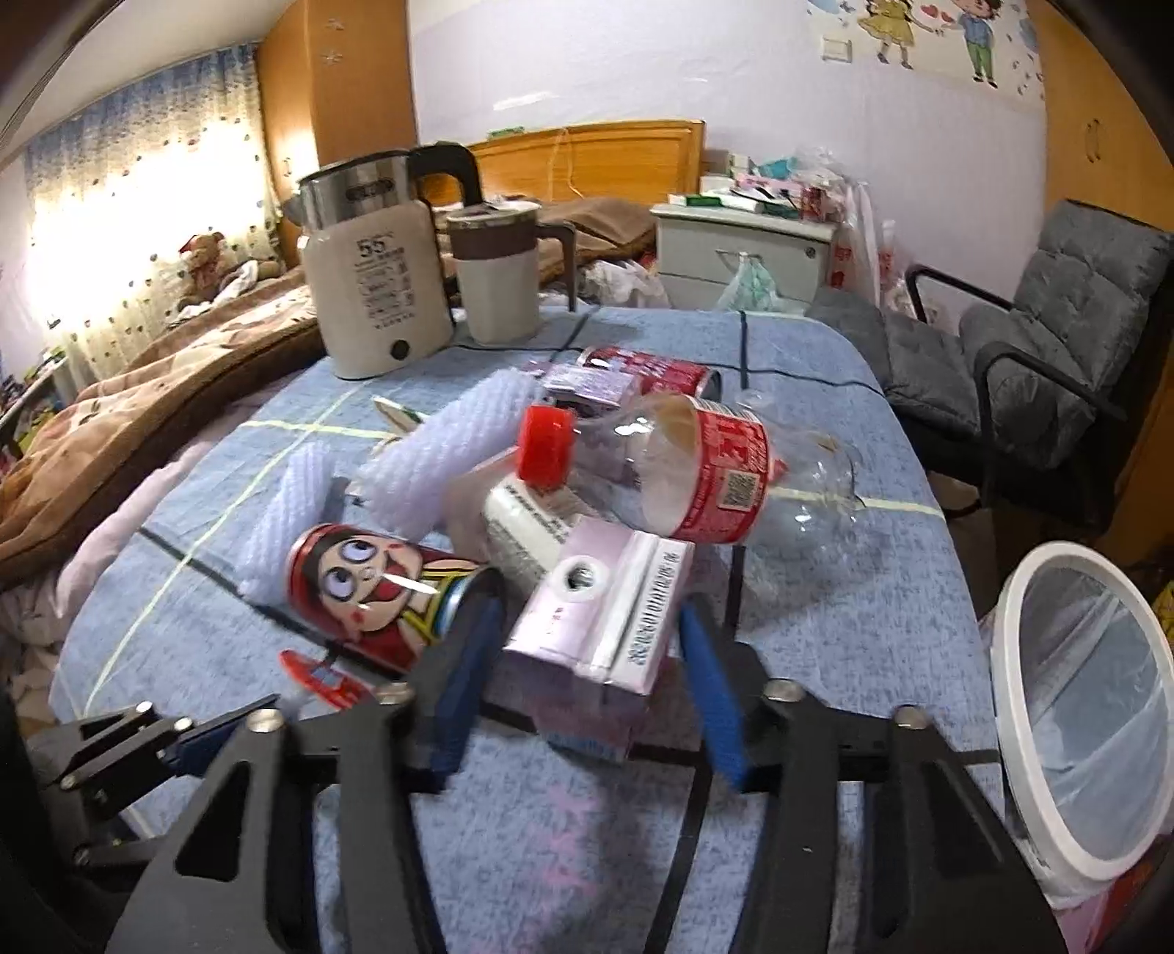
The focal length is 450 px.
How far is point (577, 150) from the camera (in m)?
1.194
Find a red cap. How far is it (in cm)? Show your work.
Location: (547, 445)
Endpoints: (538, 490), (551, 406)
Apparent size = √((551 - 538)² + (490 - 406)²) = 85 px
True size ≈ 3.2 cm
Distance from the camera = focal length · true size / apparent size = 450 · 3.2 / 85 = 16.9 cm
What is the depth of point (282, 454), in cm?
30.2
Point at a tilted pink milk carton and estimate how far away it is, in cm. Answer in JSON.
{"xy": [602, 624], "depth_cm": 10.7}
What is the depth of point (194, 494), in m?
0.273
